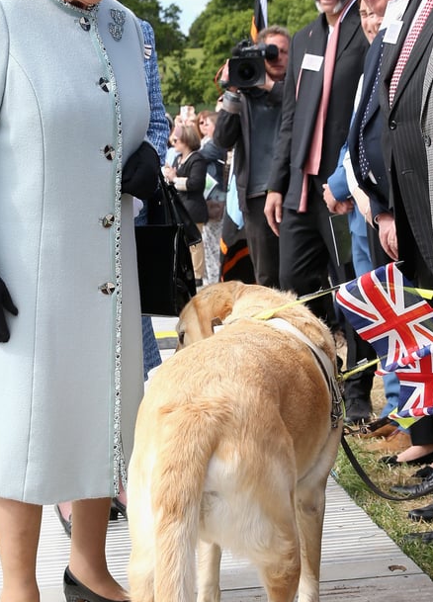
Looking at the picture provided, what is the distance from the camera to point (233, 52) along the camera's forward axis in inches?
308

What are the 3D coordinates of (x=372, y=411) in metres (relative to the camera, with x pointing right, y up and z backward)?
(0.96, -0.68, -6.43)

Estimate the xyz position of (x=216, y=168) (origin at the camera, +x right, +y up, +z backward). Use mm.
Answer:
(-5, 1585, -12463)

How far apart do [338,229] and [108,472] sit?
9.51ft

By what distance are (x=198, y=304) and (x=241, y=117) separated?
14.1 feet

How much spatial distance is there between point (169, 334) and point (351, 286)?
5680mm

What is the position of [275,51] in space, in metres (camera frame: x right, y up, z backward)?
(0.45, 1.91, -7.98)

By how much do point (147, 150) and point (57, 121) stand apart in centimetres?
46

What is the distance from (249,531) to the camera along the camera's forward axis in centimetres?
264

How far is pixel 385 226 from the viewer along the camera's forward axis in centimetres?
465

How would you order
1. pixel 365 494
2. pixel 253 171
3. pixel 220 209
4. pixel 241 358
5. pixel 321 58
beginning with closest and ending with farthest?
pixel 241 358
pixel 365 494
pixel 321 58
pixel 253 171
pixel 220 209

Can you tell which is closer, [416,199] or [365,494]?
[416,199]

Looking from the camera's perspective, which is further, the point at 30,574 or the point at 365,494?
the point at 365,494

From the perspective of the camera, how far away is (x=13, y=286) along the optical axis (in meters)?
3.26

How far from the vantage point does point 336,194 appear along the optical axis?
5.75 meters

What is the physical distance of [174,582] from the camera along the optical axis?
243cm

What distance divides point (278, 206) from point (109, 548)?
2.92 m

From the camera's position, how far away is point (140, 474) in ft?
8.87

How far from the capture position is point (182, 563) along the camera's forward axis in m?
2.45

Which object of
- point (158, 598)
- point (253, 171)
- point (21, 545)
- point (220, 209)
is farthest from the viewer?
point (220, 209)

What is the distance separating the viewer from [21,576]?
3435mm

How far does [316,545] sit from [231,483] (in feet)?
3.18

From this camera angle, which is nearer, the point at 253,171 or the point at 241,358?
the point at 241,358
